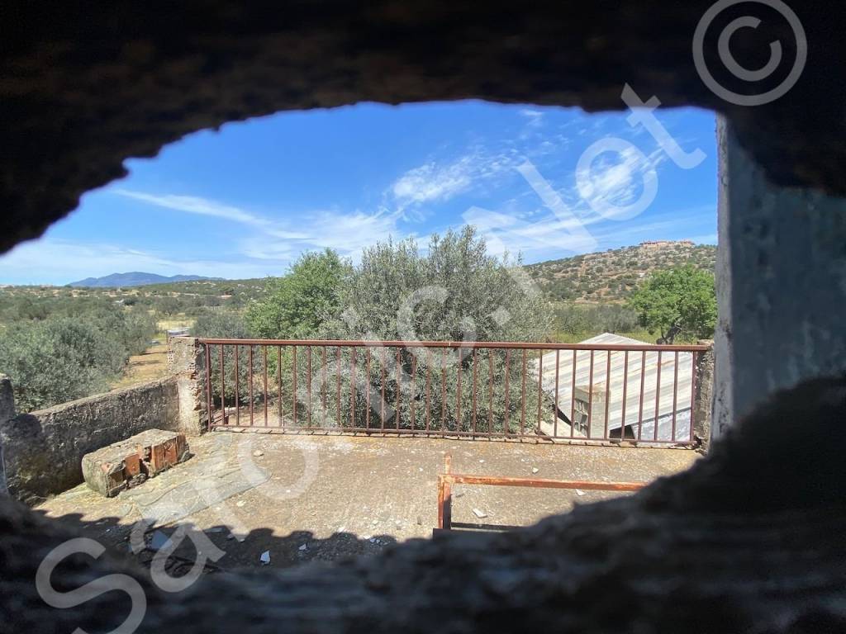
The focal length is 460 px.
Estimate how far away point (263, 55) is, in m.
0.89
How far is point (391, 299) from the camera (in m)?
5.38
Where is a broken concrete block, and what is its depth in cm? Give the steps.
Pixel: (133, 461)
Endpoints: (84, 479), (185, 442)
Size in pixels = √((185 − 84)² + (479 − 442)²) = 108 px
True size ≈ 64.1 cm
Depth = focal length × true size / size in pixels = 460 × 64.1 / 108 = 273.0 cm
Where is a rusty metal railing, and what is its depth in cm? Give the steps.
Pixel: (453, 390)
Endpoints: (208, 381), (695, 394)
Size in pixels = √((695 − 208)² + (394 − 381)²) = 487 px
True size ≈ 497.0 cm
Depth = focal length × true size / size in pixels = 460 × 497.0 / 487 = 469.4 cm
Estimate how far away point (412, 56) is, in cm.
90.4
